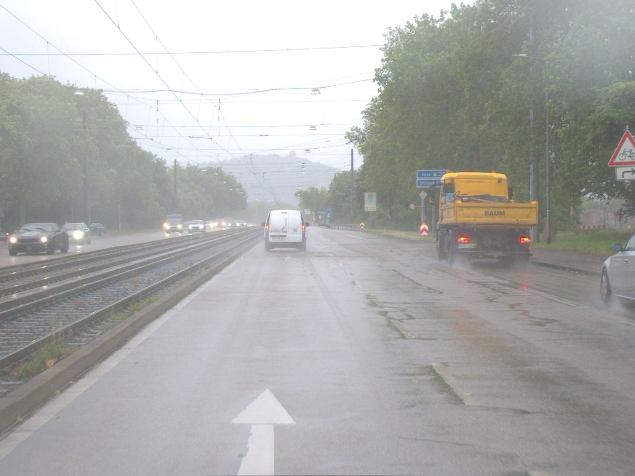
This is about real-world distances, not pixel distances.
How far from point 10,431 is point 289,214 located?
46.8 metres

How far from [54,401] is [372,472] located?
3.87 metres

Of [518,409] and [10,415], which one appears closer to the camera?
[10,415]

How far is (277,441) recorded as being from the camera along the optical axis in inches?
357

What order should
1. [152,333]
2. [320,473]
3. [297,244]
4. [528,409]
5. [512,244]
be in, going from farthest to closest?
[297,244], [512,244], [152,333], [528,409], [320,473]

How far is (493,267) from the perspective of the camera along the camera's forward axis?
40.3m

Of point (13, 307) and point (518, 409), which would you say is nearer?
point (518, 409)

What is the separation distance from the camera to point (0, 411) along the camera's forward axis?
9511mm

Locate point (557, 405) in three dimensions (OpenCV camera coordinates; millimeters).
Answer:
(1926, 1333, 10928)

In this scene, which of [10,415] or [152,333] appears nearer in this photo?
[10,415]

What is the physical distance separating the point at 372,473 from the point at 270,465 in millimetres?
678

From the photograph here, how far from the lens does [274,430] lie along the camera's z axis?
31.7 feet

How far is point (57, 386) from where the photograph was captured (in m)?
11.2

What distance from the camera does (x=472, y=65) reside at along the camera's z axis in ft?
252

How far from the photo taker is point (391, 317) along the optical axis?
64.3 feet

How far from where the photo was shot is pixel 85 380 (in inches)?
489

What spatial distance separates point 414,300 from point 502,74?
179 feet

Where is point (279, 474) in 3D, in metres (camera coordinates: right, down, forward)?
(-0.22, 1.37, 7.96)

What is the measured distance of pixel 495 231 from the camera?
41135 millimetres

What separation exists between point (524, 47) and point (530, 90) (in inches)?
340

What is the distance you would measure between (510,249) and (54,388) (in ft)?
101

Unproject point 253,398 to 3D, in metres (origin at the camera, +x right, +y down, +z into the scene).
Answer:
(-0.53, 1.32, 11.23)

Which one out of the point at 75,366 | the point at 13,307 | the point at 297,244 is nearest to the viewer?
the point at 75,366
